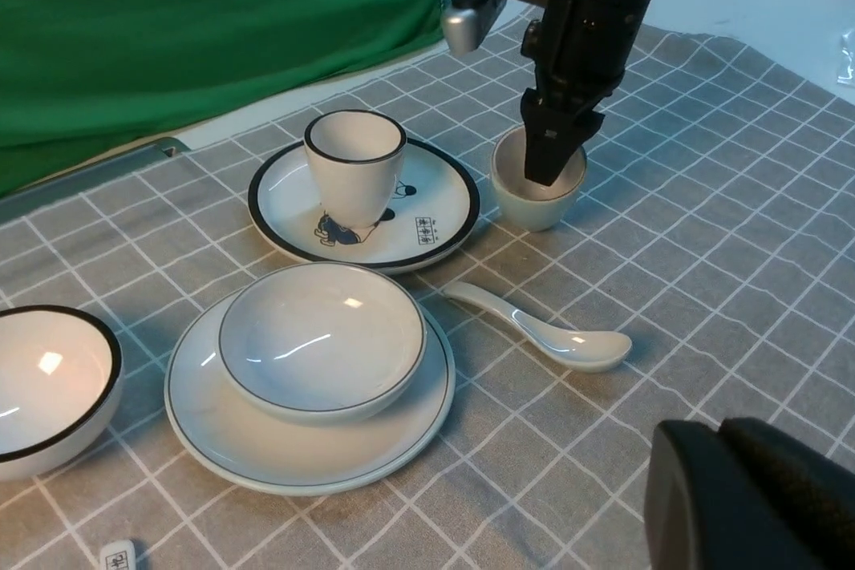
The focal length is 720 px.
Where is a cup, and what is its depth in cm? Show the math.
Pixel: (355, 139)
Edges: (355, 110), (355, 228)
Size in pixels = 228 − 110 = 118 px
Physical size ≈ 9.4 cm
Distance from the camera = focal length × physical size / size in pixels = 720 × 9.4 / 118 = 57.4 cm
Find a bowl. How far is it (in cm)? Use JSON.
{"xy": [323, 324], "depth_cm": 48.4}
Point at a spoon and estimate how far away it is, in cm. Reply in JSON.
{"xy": [587, 352], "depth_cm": 50.1}
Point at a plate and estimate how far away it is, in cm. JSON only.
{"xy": [430, 216], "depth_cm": 60.9}
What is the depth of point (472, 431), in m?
0.459
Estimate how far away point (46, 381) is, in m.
0.431
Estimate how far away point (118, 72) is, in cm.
61.9
